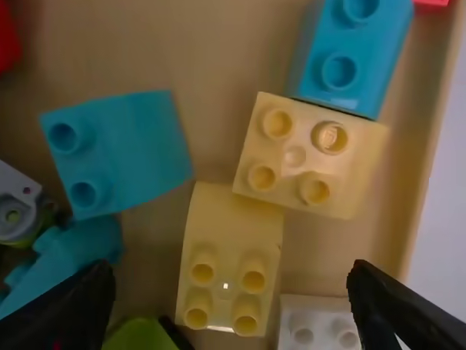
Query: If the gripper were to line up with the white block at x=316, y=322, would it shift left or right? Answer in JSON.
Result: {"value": "right"}
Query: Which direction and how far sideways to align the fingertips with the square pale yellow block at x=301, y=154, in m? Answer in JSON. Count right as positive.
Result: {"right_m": 0.022}
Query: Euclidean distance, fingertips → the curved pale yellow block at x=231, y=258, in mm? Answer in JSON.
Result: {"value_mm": 7}
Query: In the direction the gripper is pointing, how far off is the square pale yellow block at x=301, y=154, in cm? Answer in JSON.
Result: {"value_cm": 1.3}
